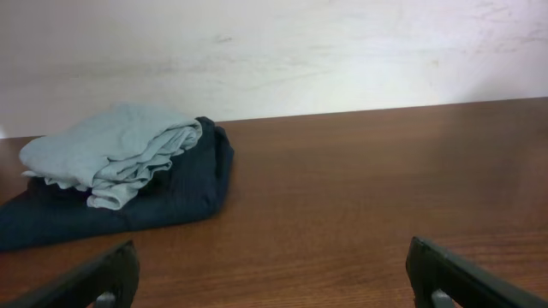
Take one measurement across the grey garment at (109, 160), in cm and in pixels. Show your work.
True size ≈ 20.1 cm
Edge pixels: (56, 183), (199, 122)
Size in the image = √((199 - 56)² + (183 - 122)²) = 155 px
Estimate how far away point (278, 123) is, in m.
0.596
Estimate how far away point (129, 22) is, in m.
0.506
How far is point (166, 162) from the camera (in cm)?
37.0
